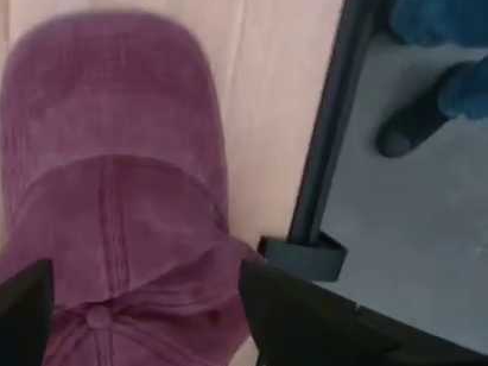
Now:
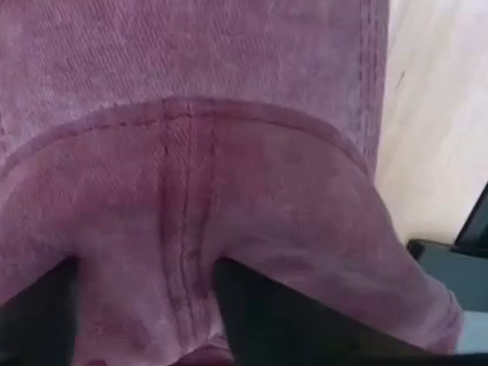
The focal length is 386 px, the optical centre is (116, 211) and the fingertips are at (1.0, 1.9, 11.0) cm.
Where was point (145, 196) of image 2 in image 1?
[92, 204]
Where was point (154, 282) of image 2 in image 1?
[98, 253]
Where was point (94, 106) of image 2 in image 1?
[69, 160]
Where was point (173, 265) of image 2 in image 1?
[108, 243]
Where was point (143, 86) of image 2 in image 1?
[92, 149]
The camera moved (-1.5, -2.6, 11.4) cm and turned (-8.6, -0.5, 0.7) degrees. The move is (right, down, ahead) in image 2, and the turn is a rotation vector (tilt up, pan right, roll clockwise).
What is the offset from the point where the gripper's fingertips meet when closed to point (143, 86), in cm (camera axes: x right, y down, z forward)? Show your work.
Same point in image 1: (92, 149)
Lens distortion: too large to triangulate
Estimated depth ≈ 12.4 cm
Right of the camera = (x − centre x) × depth ÷ focal length = (143 − 116) × 12.4 ÷ 386 = 0.9 cm
Down from the camera = (y − centre y) × depth ÷ focal length = (86 − 211) × 12.4 ÷ 386 = -4.0 cm
From the fingertips = (right, down, depth) − fingertips = (0.9, -4.0, 12.4) − (1.0, 1.9, 11.0) = (-0.1, -5.9, 1.4) cm
If I closed now, would that point be between the fingertips? no
